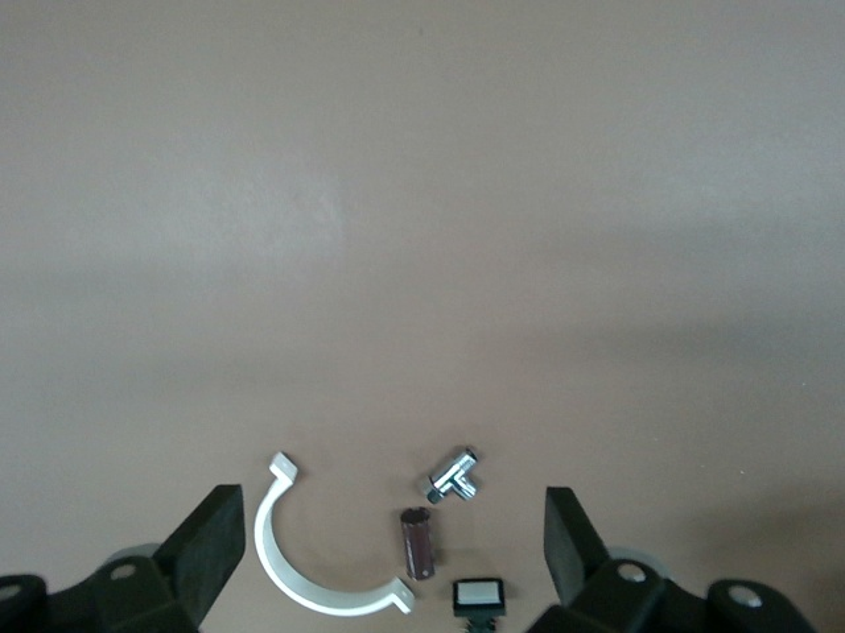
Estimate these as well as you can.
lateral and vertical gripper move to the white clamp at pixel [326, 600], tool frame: 3.6 inches to the left / 9.9 inches down.
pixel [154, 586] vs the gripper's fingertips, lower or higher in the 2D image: Lower.
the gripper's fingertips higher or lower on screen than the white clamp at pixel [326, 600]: Higher.
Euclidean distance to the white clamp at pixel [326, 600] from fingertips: 16.7 inches.
